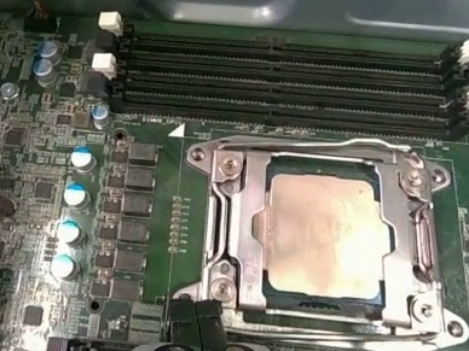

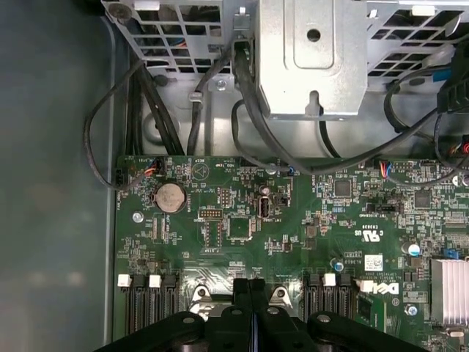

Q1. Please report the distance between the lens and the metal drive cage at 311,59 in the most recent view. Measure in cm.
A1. 12.8

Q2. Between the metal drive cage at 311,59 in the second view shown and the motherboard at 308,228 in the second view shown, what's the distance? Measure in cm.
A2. 11.8

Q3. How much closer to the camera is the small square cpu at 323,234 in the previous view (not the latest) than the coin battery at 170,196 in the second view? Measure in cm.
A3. 3.0

